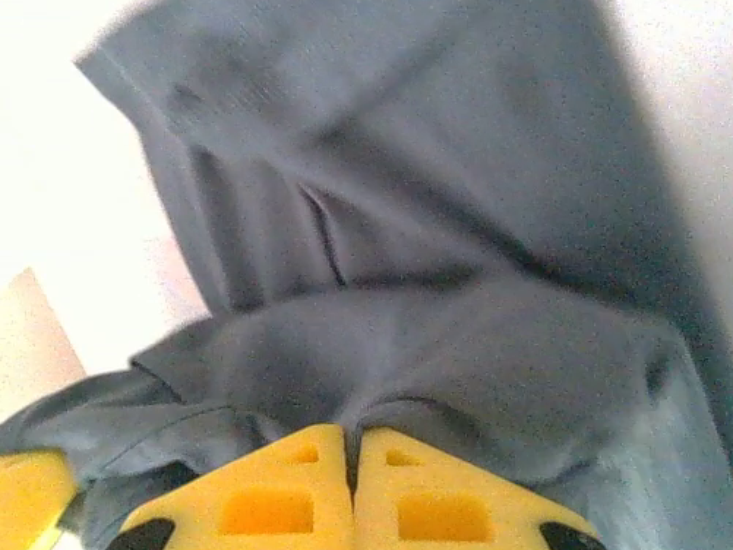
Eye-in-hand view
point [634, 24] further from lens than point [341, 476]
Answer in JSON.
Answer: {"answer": true}
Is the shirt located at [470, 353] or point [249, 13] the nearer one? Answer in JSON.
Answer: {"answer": "shirt located at [470, 353]"}
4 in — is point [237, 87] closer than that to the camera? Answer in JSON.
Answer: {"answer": false}
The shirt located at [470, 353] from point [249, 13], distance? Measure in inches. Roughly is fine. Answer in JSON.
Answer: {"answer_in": 5}
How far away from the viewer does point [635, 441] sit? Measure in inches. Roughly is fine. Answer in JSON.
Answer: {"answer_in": 5}
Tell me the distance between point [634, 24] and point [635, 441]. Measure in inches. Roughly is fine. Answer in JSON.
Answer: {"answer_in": 4}
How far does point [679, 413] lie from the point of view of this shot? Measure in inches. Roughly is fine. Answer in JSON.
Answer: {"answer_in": 5}
